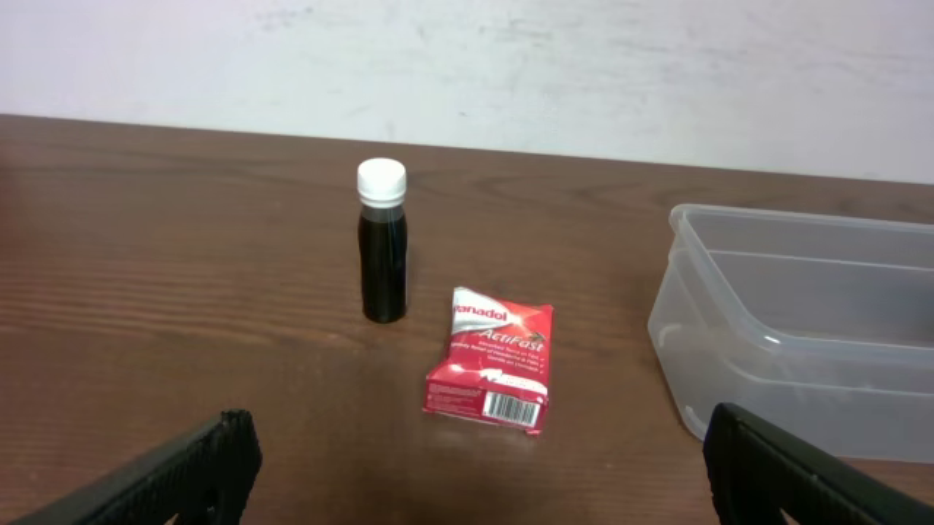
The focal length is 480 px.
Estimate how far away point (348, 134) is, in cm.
55.9
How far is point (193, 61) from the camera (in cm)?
50.5
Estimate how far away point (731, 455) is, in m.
0.086
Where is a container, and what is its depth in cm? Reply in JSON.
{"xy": [793, 320], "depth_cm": 37.1}
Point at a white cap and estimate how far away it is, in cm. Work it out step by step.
Location: (381, 172)
Edge pixels: (381, 158), (381, 207)
Size in pixels = 207 - 158 = 49 px
Actual size ≈ 3.1 cm
Depth = focal length · actual size / size in pixels = 480 · 3.1 / 49 = 30.4 cm
